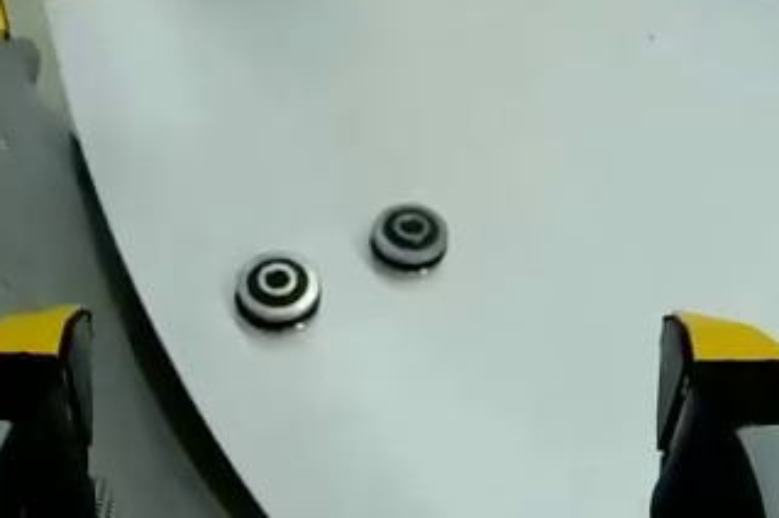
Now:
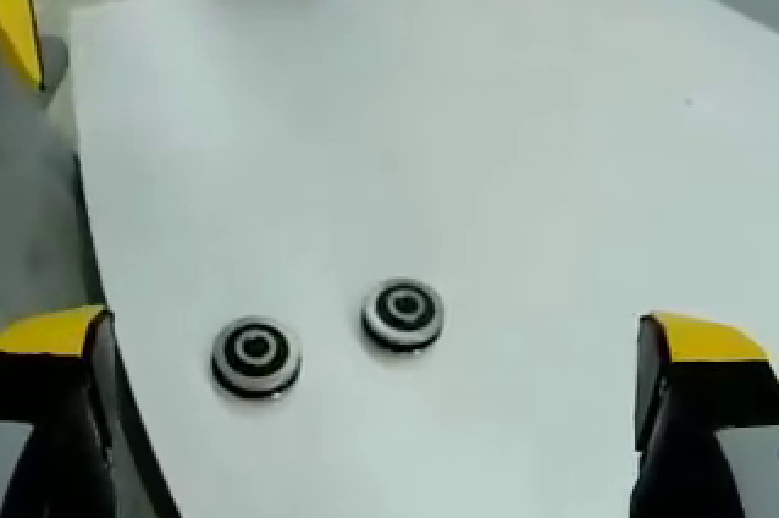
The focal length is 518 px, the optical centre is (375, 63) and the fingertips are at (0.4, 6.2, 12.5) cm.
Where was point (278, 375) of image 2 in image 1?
[299, 304]
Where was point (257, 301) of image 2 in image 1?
[270, 239]
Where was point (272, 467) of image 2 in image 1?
[300, 398]
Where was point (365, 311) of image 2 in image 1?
[373, 236]
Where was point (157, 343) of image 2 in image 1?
[179, 291]
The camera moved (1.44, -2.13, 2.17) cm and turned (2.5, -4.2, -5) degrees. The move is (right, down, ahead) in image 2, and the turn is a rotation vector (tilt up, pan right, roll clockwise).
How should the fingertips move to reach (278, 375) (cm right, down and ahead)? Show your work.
Same point in image 1: (299, 304)
Lens distortion: too large to triangulate
Estimated depth ~ 20.2 cm
Right of the camera ~ -4.4 cm
Down from the camera ~ 14.1 cm
From the fingertips = (right, down, depth) - fingertips = (-4.4, 14.1, 20.2) - (0.4, 6.2, 12.5) = (-4.8, 7.9, 7.7) cm
Is that point where the fingertips would close? no
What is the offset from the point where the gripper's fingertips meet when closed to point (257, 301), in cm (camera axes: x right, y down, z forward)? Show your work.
Same point in image 1: (270, 239)
Lens distortion: too large to triangulate
Estimated depth ~ 25.8 cm
Right of the camera ~ -6.4 cm
Down from the camera ~ 13.1 cm
From the fingertips = (right, down, depth) - fingertips = (-6.4, 13.1, 25.8) - (0.4, 6.2, 12.5) = (-6.8, 6.9, 13.3) cm
Is that point where the fingertips would close? no
